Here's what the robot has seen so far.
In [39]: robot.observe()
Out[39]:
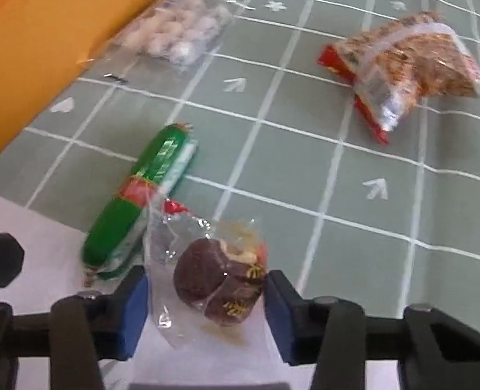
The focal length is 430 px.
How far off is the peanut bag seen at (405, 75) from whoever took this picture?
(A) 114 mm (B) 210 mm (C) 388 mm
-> (B) 210 mm
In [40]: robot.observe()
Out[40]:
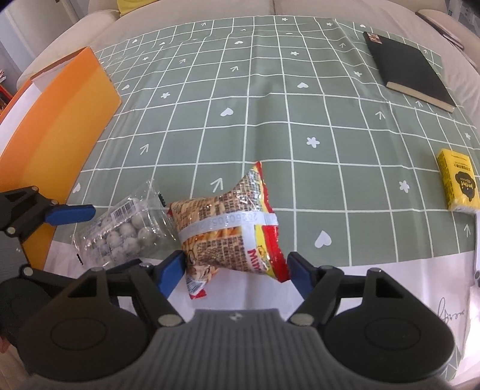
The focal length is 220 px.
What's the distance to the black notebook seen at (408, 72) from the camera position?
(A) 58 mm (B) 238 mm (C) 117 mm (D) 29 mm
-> (B) 238 mm
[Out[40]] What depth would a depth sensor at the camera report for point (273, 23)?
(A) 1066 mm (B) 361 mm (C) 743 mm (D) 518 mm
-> (B) 361 mm
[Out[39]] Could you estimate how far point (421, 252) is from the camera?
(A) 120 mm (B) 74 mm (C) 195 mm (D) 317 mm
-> (C) 195 mm
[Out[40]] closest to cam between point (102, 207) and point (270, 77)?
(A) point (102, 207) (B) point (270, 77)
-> (A) point (102, 207)
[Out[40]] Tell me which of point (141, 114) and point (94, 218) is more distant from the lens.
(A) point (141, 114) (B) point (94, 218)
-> (A) point (141, 114)
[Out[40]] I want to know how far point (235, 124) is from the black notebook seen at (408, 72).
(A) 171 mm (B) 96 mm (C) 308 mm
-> (C) 308 mm
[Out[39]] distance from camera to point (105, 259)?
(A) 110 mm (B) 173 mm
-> (B) 173 mm
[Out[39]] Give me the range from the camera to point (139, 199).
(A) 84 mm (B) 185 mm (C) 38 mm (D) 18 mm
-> (B) 185 mm
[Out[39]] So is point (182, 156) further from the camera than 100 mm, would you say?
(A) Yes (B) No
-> (A) Yes
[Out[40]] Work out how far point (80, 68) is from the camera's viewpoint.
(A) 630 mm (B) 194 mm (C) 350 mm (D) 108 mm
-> (B) 194 mm
